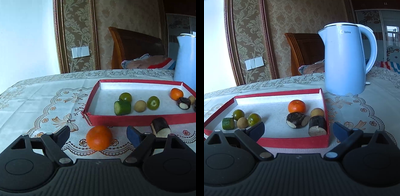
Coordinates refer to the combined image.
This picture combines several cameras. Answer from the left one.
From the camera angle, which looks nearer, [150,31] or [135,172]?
[135,172]

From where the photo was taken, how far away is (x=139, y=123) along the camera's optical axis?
20.6 centimetres

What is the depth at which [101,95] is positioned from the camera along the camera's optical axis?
13.66 inches

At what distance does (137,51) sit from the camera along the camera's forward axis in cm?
137.9

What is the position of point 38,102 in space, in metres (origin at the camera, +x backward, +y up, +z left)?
(-0.340, -0.014, 0.197)

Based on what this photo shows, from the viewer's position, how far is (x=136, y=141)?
0.335 ft

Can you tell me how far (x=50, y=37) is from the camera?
72.5 cm

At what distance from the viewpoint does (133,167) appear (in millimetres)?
52

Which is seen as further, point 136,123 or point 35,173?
point 136,123

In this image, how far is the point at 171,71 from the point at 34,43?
3.201 ft

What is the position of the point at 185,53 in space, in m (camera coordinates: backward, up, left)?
(-0.327, 0.182, -0.352)

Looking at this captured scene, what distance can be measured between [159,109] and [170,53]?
11.846 ft

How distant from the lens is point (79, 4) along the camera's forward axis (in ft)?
2.402

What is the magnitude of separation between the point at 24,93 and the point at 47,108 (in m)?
0.233

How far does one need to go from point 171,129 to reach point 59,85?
0.435 m

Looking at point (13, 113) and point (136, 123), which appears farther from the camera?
point (13, 113)

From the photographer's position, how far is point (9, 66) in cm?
62.8
